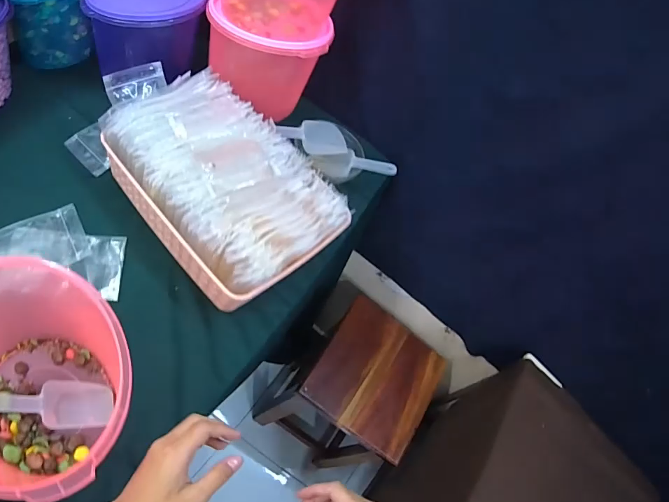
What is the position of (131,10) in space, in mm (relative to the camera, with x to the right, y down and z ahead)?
(-304, -395, 560)

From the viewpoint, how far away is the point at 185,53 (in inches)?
26.00

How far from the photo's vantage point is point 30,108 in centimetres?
57.7

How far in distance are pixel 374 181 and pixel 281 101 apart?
0.22 m

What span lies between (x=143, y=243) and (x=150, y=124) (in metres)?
0.16

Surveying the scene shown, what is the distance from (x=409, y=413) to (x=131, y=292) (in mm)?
680

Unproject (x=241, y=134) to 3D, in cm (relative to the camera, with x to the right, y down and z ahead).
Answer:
(-12.3, -15.9, 55.8)

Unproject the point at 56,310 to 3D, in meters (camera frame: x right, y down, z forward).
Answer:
(-0.330, 0.077, 0.436)

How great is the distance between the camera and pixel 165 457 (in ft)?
0.92

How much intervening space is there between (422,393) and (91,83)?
957mm

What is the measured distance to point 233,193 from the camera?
515 mm

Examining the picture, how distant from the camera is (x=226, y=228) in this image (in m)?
0.49

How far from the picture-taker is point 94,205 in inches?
21.12

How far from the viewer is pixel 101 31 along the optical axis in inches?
21.71

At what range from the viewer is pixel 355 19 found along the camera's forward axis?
0.68 meters

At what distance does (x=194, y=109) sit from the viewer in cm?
55.1

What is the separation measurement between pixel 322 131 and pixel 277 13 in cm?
20.9
